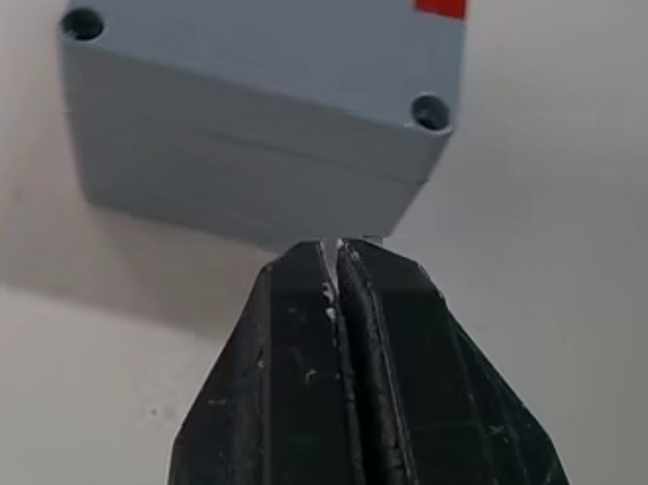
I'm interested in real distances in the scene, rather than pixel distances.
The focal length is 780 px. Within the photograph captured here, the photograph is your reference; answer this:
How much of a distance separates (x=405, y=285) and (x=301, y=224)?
3.50 inches

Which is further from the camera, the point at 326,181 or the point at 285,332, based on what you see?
the point at 326,181

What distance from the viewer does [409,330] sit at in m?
0.073

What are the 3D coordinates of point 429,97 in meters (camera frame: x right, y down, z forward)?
(0.018, -0.026, 0.138)

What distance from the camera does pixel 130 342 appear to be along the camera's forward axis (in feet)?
0.540

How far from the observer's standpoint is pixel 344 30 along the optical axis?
140 millimetres

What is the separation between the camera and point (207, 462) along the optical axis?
6.5 centimetres

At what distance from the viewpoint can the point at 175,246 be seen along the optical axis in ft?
0.576

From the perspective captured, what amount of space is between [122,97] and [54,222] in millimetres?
48

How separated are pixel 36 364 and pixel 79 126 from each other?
0.167 ft

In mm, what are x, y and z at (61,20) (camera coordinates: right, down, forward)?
(-44, -38, 127)

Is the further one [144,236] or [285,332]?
[144,236]

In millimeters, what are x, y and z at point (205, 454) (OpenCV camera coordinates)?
(-10, 18, 66)

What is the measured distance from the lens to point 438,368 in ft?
0.229

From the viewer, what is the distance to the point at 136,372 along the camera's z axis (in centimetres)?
16.2

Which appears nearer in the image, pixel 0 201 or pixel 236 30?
pixel 236 30

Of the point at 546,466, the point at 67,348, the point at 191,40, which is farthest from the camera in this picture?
the point at 67,348

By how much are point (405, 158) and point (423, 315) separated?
0.069 m

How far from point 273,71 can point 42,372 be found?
79mm

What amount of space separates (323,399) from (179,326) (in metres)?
0.107

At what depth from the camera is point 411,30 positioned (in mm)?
143

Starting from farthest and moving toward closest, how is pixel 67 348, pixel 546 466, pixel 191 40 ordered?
1. pixel 67 348
2. pixel 191 40
3. pixel 546 466

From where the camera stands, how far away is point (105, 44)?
0.127 meters
